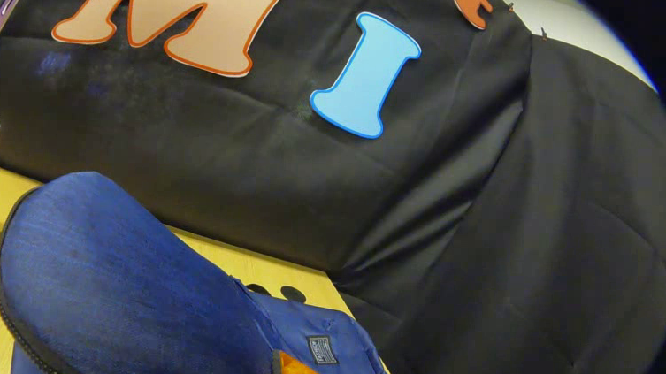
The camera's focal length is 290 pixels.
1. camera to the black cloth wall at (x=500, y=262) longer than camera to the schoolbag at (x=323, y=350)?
Yes
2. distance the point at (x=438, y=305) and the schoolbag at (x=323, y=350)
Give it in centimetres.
Around 61.6 cm.
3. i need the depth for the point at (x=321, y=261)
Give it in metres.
The camera is 0.632 m from the point at (x=321, y=261).
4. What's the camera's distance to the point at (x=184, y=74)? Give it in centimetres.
Maybe 38.8 cm.
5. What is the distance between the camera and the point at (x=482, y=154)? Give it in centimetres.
The point at (x=482, y=154) sits about 75.0 cm away.
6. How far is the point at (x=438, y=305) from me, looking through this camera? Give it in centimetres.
Close to 74.6 cm.
